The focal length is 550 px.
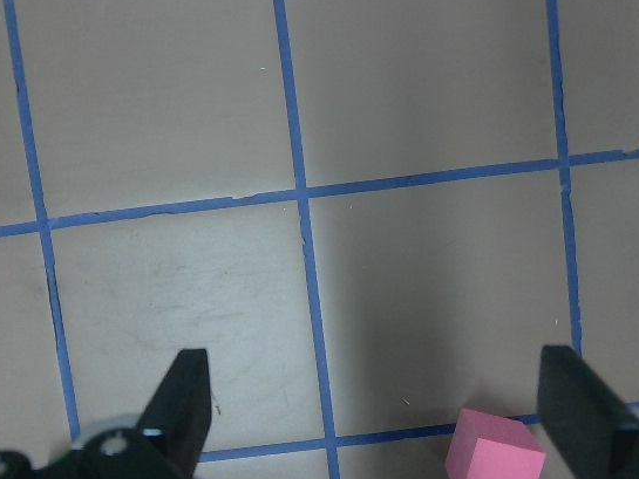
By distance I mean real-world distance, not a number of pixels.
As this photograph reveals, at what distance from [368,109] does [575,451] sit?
40.0 centimetres

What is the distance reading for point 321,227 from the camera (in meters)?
0.499

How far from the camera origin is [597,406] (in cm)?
11.1

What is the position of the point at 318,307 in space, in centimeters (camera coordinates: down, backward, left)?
(6.3, -50.7, 0.1)

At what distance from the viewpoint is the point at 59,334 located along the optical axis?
515 mm

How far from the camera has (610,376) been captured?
508 mm

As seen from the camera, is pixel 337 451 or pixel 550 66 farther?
pixel 337 451

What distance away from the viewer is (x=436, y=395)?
513 mm

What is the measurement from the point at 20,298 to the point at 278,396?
25.4cm

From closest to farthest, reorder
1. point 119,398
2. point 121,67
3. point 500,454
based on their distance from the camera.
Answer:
point 500,454 → point 121,67 → point 119,398

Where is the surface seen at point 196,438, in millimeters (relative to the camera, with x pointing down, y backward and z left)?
(47, -133, 29)

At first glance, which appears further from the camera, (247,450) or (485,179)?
(247,450)

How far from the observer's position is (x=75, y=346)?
516 mm

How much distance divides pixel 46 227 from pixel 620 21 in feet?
1.797

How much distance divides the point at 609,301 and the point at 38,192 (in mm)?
531

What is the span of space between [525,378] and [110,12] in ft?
1.646

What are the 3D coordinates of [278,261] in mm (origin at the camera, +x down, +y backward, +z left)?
(20, -503, 37)

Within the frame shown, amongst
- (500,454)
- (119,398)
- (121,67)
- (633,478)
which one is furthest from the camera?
(119,398)

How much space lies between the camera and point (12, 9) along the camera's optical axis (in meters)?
0.484

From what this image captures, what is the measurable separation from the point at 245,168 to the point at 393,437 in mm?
286

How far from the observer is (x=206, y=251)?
504 millimetres

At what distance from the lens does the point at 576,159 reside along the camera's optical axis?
1.597 feet
